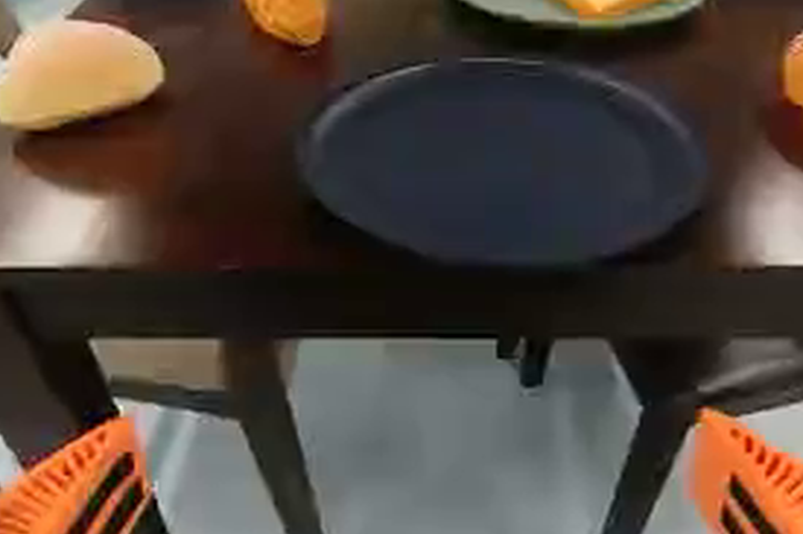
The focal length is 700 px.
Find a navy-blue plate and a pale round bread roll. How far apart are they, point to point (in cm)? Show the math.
Navy-blue plate: pixel (503, 167), depth ≈ 43.9 cm
Pale round bread roll: pixel (77, 74), depth ≈ 46.5 cm
Difference across the image ≈ 28.8 cm
Depth difference = 46.5 − 43.9 = 2.6 cm
Distance = √(difference across the image² + depth difference²) = √(28.8² + 2.6²) = 28.9 cm
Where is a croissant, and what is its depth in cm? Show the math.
Location: (287, 4)
Opposite edges: (243, 4), (325, 4)
Size in the image = 325 − 243 = 82 px
Real size ≈ 7.3 cm
Depth = focal length × real size ÷ size in the image = 700 × 7.3 ÷ 82 = 62.3 cm
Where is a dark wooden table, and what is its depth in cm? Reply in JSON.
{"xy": [421, 287], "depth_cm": 38.1}
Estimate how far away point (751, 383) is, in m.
0.733
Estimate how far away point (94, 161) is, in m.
0.453
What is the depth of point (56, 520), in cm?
13.9
